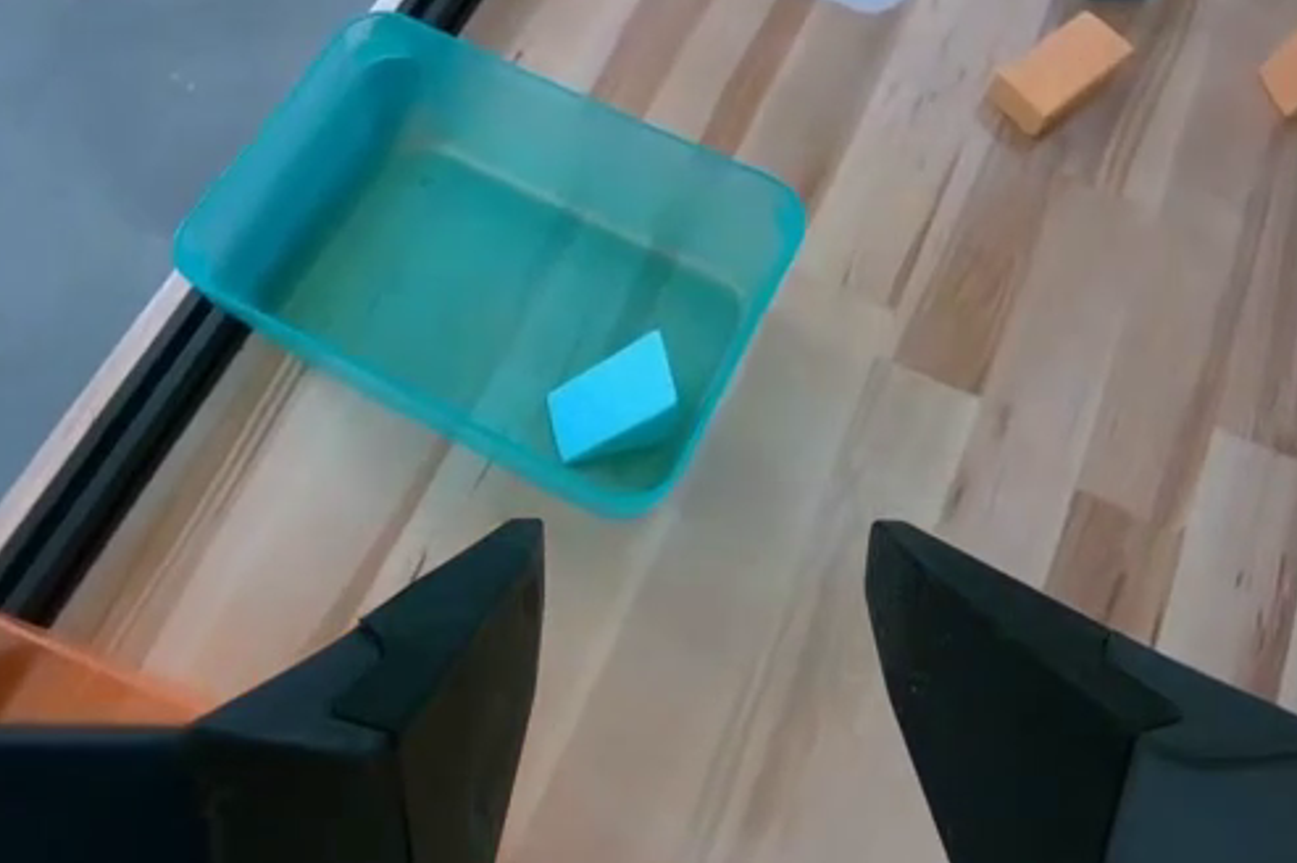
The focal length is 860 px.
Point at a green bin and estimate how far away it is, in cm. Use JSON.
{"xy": [495, 267], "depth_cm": 34.7}
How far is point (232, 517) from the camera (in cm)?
31.3
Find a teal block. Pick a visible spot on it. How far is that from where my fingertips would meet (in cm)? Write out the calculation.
Where the fingertips would meet: at (721, 564), depth ≈ 11.0 cm
Teal block: at (614, 401), depth ≈ 30.4 cm
Forward = object depth - fingertip depth = 30.4 - 11.0 = 19.4 cm
Right of the fingertips ≈ -2.0 cm
Down from the fingertips ≈ -2.4 cm
Total distance = sqrt(forward^2 + right^2 + down^2) = sqrt(19.4^2 + (-2.0)^2 + (-2.4)^2) = 19.6 cm
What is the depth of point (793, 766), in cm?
28.8
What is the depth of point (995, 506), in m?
0.320
